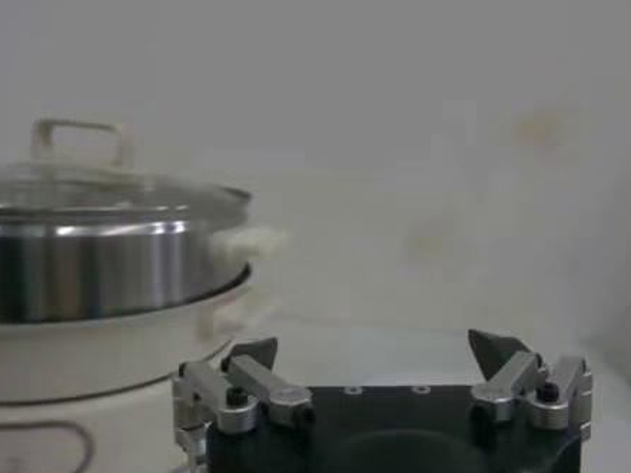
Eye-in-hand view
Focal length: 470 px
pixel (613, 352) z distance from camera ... 68.5 cm
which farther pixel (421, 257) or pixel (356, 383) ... Pixel (421, 257)
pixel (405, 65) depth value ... 67.6 cm
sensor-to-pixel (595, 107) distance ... 64.1 cm
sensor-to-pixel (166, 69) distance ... 72.9 cm
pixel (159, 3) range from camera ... 71.4 cm
